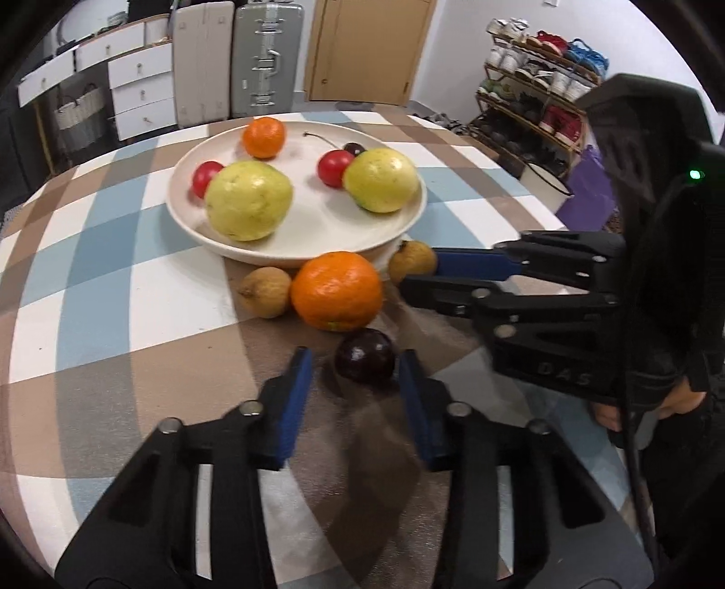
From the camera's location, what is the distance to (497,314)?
105 mm

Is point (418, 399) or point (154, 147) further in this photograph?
point (154, 147)

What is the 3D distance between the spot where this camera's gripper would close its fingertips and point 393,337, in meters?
0.028

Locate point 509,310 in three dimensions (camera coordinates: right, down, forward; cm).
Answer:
(6.4, 1.1, 10.1)

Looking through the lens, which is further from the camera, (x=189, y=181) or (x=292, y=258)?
(x=189, y=181)

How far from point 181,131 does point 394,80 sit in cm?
220.1

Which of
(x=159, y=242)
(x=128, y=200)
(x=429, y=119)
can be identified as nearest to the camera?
(x=159, y=242)

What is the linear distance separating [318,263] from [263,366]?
0.056 metres

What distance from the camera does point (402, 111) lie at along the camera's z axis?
75.23 inches

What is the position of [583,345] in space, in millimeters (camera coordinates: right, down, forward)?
(84, 22, 75)

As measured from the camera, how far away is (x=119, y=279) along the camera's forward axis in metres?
0.133

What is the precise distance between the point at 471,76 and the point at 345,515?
2.220 m

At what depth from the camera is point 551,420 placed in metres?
0.127

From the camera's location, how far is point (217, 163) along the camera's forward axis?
175 mm

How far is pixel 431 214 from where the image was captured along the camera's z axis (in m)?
0.229

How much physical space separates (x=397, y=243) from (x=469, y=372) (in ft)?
0.331

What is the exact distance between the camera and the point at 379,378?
119mm

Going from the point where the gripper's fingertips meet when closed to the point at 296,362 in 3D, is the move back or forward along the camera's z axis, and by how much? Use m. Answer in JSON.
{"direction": "back", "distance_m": 0.024}

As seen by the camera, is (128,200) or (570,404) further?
(128,200)

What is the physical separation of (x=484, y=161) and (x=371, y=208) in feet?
0.892

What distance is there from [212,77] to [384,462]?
5.151ft

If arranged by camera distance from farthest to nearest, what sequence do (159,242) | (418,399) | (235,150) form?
(235,150) > (159,242) > (418,399)

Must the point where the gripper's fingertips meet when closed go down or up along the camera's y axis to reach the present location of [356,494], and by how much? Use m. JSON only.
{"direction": "down", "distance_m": 0.055}

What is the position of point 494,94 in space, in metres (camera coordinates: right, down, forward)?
(0.757, -1.026, 1.111)

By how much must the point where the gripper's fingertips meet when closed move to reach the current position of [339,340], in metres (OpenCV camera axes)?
(-0.008, -0.006, 0.011)

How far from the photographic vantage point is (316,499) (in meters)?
0.090

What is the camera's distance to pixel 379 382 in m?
0.126
